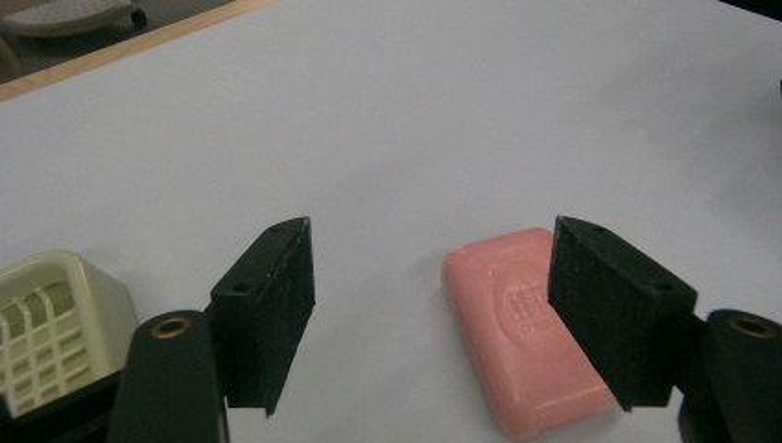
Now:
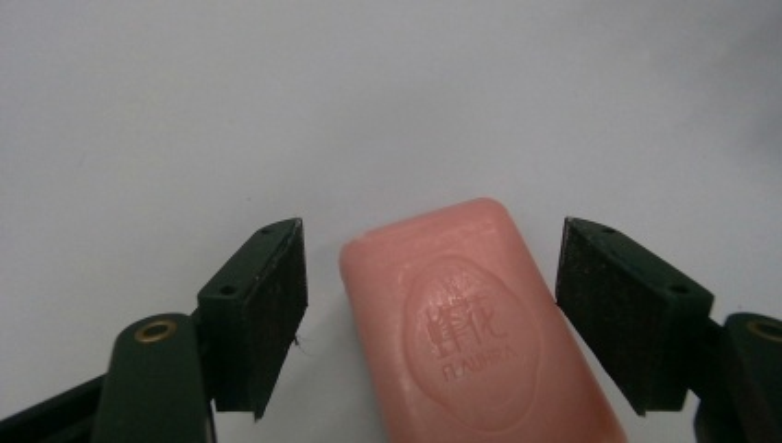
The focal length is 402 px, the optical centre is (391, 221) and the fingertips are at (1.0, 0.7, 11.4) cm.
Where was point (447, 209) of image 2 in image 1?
[515, 233]
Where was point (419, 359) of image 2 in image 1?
[507, 321]
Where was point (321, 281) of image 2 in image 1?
[421, 282]
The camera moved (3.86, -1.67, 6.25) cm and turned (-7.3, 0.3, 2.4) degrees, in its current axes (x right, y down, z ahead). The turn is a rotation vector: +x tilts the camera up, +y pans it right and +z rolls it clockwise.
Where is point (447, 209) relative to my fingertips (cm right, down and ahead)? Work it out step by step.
Match in image 1: (515, 233)
Lens distortion: small
With the camera's turn undone = (515, 233) rotated by (7.3, -0.3, -2.4) degrees = (513, 176)
Parallax in x = 513 - 447 = 66 px
Pixels from centre = 513 - 391 = 122 px
Depth = (focal length × move right - pixels from centre × move ahead) / parallax = (402 × 3.86 - 122 × 6.25) / 66 = (1551.72 - 762.5) / 66 = 789.22 / 66 = 12.0 cm
Right of the camera = (x - centre x) × depth / focal length = (447 - 391) × 12.0 / 402 = 1.7 cm
Down from the camera = (y - centre y) × depth / focal length = (209 - 221) × 12.0 / 402 = -0.4 cm
From the fingertips = (right, down, depth) - fingertips = (1.7, -0.4, 12.0) - (1.0, 0.7, 11.4) = (0.7, -1.1, 0.6) cm
If I closed now, would that point be between the fingertips? maybe
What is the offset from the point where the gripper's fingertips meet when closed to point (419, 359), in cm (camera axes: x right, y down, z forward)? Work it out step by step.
Match in image 1: (507, 321)
Lens distortion: small
With the camera's turn undone = (507, 321) rotated by (7.3, -0.3, -2.4) degrees = (505, 263)
Parallax in y = 263 - 359 = -96 px
Pixels from centre = 263 - 221 = 42 px
Depth = (focal length × move down - pixels from centre × move ahead) / parallax = (402 × (-1.67) - 42 × 6.25) / (-96) = (-671.34 - 262.5) / (-96) = -933.84 / (-96) = 9.7 cm
Right of the camera = (x - centre x) × depth / focal length = (419 - 391) × 9.7 / 402 = 0.7 cm
Down from the camera = (y - centre y) × depth / focal length = (359 - 221) × 9.7 / 402 = 3.3 cm
From the fingertips = (right, down, depth) - fingertips = (0.7, 3.3, 9.7) - (1.0, 0.7, 11.4) = (-0.3, 2.6, -1.7) cm
If I closed now, would that point be between the fingertips? no
